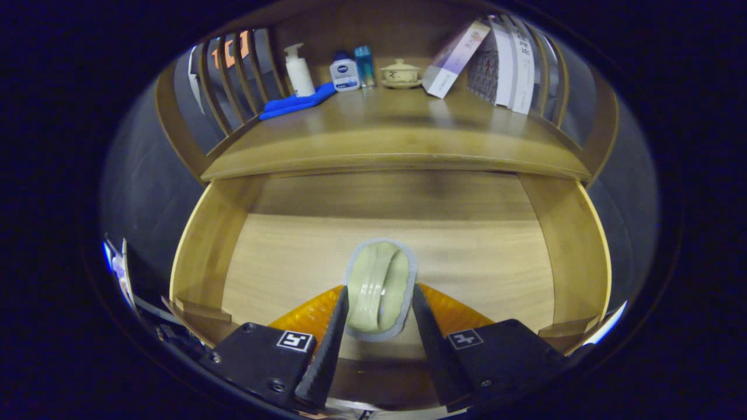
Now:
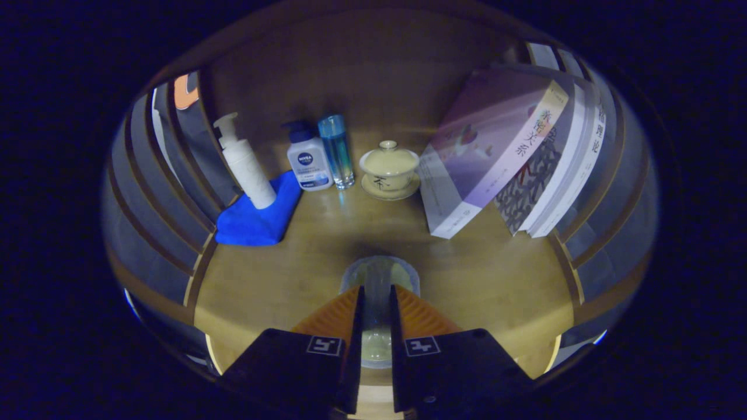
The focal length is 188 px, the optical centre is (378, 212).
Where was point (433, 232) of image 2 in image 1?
[428, 92]
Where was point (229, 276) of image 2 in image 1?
[266, 127]
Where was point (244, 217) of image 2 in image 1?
[291, 97]
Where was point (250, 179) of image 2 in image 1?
[300, 77]
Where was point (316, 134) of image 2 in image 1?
[351, 56]
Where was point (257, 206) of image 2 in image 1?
[299, 95]
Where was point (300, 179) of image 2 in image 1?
[336, 83]
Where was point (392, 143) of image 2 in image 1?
[402, 60]
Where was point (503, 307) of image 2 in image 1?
[490, 123]
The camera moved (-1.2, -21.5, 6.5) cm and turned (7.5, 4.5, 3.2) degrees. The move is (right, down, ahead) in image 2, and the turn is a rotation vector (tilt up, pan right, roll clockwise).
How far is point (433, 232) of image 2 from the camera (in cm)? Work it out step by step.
In image 1: (428, 92)
Lens distortion: too large to triangulate
Depth by eye ≈ 19.9 cm
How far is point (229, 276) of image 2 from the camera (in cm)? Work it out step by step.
In image 1: (266, 127)
Lens distortion: too large to triangulate
Depth by eye ≈ 17.3 cm
